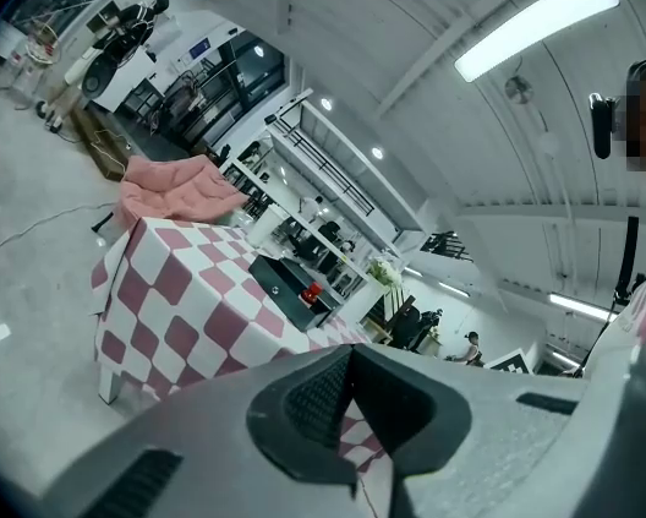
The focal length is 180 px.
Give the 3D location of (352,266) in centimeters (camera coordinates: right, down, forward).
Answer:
(30.2, 7.6, 186.0)

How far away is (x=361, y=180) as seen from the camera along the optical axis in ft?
6.952

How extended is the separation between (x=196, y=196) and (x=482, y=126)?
2758 mm

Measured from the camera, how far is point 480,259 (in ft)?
9.095

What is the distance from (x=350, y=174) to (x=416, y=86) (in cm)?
131.3

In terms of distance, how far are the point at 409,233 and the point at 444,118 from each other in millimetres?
1499

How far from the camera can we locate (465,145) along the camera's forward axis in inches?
61.49

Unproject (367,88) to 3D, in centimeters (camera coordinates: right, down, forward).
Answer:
(53.2, -229.3, 189.5)

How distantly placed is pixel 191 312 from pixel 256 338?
0.135m

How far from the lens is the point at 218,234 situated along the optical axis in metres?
0.574

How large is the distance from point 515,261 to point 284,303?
3779 mm

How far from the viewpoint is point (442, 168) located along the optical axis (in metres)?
2.169

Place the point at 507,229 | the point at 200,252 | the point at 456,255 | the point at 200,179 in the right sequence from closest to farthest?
the point at 200,252
the point at 200,179
the point at 507,229
the point at 456,255

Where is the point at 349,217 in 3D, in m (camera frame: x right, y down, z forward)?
(0.316, -0.511, 2.209)

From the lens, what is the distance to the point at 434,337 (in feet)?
14.943

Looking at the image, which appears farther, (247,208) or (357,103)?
(247,208)

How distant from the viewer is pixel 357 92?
1974 mm

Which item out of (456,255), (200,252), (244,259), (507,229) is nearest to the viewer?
(200,252)

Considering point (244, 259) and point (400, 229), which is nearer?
point (244, 259)

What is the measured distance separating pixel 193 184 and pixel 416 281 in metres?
6.847

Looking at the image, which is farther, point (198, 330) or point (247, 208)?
point (247, 208)

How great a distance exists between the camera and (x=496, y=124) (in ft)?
3.488

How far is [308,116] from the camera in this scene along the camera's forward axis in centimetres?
166.5
